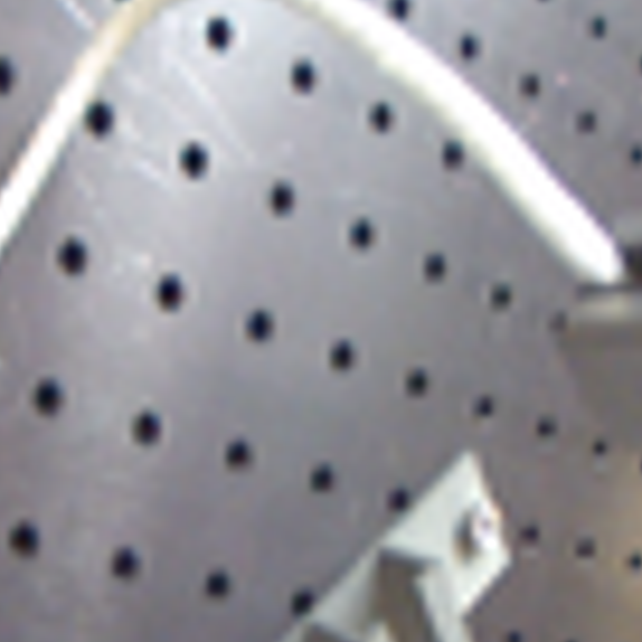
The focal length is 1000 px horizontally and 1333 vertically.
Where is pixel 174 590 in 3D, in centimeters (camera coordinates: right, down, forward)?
(-3.5, 4.9, 23.5)

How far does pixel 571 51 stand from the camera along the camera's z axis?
299 millimetres

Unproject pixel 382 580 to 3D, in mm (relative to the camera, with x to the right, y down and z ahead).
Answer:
(16, 52, 261)

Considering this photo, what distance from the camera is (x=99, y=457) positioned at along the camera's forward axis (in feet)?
0.738

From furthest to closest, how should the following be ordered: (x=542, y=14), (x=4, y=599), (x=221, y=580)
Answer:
(x=542, y=14) → (x=221, y=580) → (x=4, y=599)

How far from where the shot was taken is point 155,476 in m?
0.232

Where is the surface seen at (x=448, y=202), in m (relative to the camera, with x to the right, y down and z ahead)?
(0.035, -0.025, 0.275)

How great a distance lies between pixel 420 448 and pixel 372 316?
0.032 meters

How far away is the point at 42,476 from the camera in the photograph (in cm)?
21.8

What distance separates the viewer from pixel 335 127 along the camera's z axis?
25.6cm

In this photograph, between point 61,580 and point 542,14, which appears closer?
point 61,580

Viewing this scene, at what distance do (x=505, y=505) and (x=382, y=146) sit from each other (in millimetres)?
88

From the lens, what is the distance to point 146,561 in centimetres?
23.1

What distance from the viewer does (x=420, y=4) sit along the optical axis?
26.9 centimetres

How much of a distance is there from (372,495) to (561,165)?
0.099 metres

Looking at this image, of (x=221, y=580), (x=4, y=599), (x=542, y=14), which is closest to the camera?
(x=4, y=599)

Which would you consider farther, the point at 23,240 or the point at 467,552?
the point at 467,552

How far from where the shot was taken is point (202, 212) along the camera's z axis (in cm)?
23.8

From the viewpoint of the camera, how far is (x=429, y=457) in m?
0.273

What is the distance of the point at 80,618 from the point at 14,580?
0.017 m

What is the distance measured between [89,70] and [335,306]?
0.087 meters

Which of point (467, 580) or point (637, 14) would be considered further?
point (637, 14)
